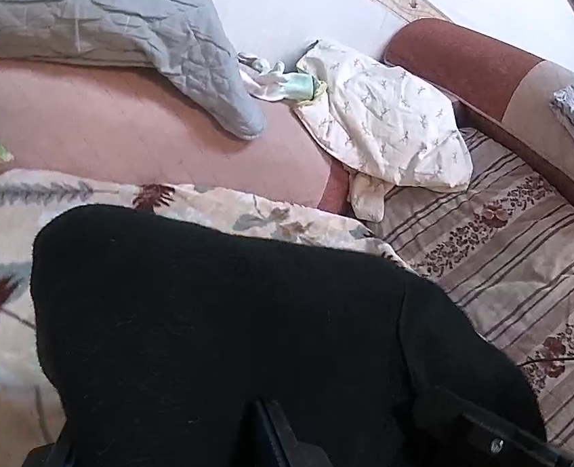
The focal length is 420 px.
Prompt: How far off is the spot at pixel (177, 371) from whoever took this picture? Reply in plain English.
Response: Estimated at 10.5cm.

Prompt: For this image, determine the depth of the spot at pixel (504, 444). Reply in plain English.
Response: The depth is 12.7cm.

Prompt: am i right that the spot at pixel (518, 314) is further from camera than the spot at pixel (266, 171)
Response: Nope.

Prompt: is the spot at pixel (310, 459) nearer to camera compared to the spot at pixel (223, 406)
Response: Yep.

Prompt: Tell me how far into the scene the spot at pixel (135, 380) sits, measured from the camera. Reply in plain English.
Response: Roughly 9.5cm.

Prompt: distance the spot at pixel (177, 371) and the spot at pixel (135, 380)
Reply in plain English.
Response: roughly 1.3cm

